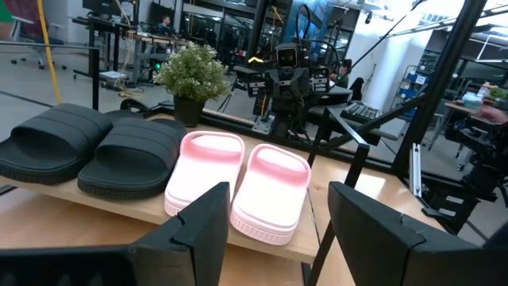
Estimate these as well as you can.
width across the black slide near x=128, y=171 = 9.2 cm
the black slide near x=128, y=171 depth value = 31.3 cm
